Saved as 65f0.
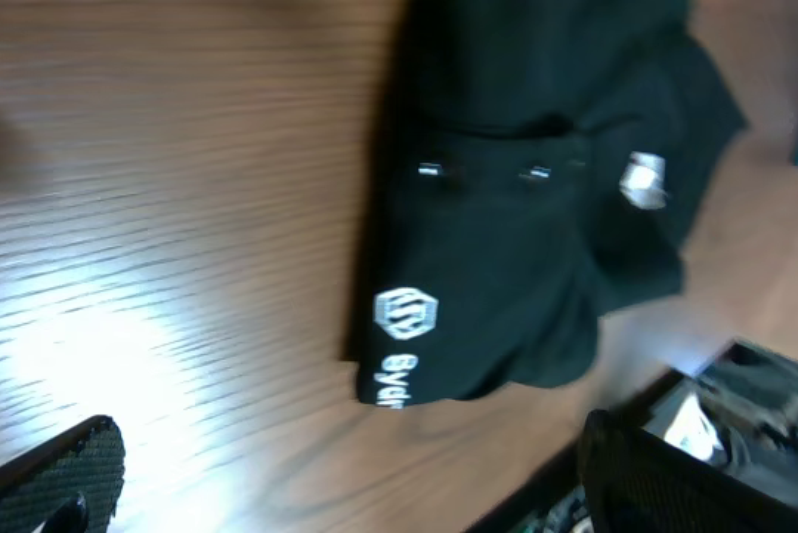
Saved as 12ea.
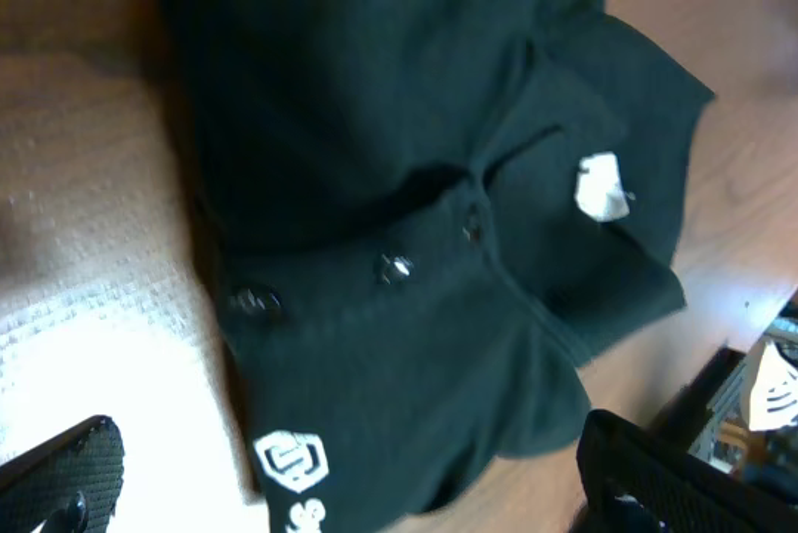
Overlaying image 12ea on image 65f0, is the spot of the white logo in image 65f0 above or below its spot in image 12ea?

Above.

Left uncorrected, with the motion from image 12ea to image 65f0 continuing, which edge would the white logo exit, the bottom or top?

Top.

